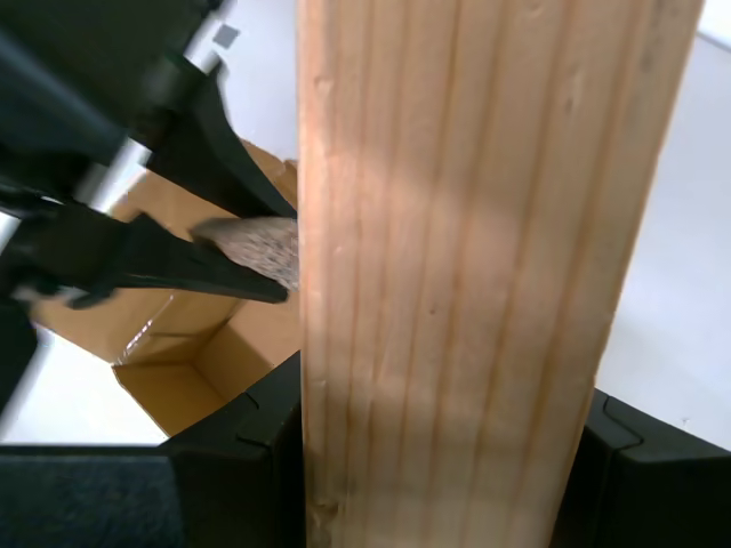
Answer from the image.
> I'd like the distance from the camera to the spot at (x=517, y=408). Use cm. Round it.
About 6 cm
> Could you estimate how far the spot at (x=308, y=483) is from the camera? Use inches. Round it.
About 3 in
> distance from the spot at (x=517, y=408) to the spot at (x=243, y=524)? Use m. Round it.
About 0.04 m
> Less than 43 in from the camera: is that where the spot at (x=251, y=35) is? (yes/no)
Yes
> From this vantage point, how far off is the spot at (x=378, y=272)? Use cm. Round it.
About 6 cm
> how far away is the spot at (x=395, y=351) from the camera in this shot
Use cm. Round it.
About 6 cm
